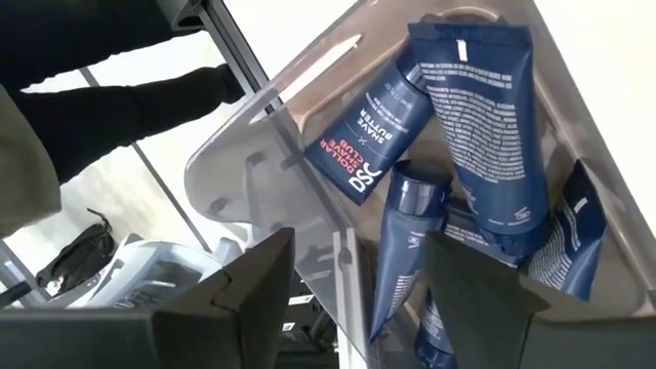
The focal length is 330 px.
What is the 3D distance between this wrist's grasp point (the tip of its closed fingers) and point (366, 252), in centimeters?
11.2

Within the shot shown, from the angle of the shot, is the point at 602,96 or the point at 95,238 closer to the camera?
the point at 602,96

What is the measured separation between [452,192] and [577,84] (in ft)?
0.23

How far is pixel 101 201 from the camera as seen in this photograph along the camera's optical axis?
74.51 inches

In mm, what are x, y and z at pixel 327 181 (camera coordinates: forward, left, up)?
(206, 0, 3)

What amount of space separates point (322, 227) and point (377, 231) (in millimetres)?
35

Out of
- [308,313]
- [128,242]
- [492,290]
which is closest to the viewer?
[492,290]

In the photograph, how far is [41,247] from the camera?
246.7 cm

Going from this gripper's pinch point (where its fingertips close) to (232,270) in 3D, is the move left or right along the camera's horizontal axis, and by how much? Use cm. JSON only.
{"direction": "left", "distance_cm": 3.2}

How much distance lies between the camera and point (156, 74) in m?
1.29

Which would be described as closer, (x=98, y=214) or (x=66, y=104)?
(x=66, y=104)

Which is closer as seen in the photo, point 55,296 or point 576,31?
point 576,31

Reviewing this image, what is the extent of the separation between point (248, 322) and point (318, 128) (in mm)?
141

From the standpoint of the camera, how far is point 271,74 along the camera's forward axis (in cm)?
18.7

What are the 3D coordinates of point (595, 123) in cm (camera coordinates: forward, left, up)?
(13.4, -10.9, 2.6)

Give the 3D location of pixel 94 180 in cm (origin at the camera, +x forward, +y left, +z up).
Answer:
(183.0, 129.8, 3.2)

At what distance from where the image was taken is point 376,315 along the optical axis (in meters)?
0.18

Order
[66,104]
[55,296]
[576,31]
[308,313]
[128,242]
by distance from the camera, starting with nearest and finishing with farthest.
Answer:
[576,31]
[308,313]
[66,104]
[128,242]
[55,296]

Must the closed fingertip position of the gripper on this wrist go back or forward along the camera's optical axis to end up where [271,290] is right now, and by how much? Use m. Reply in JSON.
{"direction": "back", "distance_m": 0.031}

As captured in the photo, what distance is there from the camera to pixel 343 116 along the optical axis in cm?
16.1

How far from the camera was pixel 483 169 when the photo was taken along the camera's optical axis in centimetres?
11.8

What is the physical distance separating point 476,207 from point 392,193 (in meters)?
0.04

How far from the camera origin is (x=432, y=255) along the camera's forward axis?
0.10 metres

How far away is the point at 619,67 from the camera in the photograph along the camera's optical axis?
123 millimetres

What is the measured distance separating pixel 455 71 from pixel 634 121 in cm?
8.3

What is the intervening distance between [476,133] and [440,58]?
0.03m

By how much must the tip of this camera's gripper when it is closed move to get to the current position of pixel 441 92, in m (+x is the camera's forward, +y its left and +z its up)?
(0.004, -0.028, 0.051)
